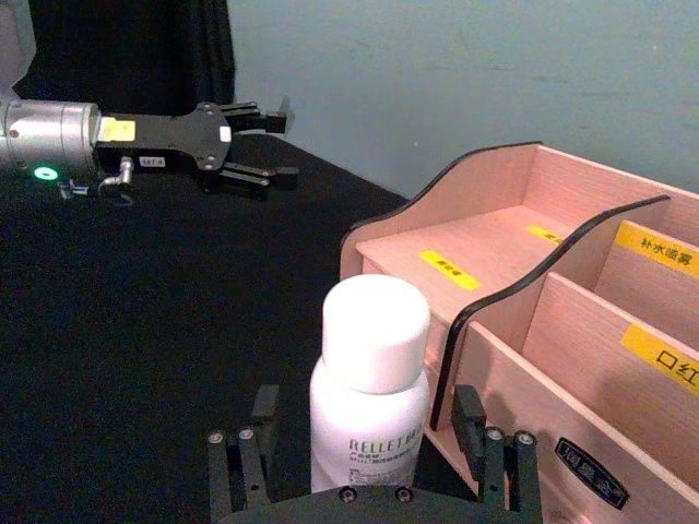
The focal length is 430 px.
Query: Is the camera closer to the spot at pixel (434, 323) than to the spot at pixel (162, 79)? Yes or no?
Result: yes
Query: Could you estimate how far the spot at pixel (169, 298) is from the camera? Roughly is fine.
Result: 38cm
Query: Give me the direct distance from the spot at pixel (318, 151) to the spot at pixel (169, 298). Roughly is fine.
Result: 45cm
Query: Estimate the camera's range to the spot at pixel (642, 389). Roughly is fine.
Result: 21cm
Query: Tell me if the spot at pixel (682, 247) is farther away than the spot at pixel (282, 109). Yes or no?
Result: no
Query: What's the distance to the spot at pixel (318, 151) from the camera position? Roughly is fine.
Result: 75cm
Query: how far is it the spot at pixel (434, 323) to the spot at pixel (642, 389)
Roughly is fine.
Result: 10cm
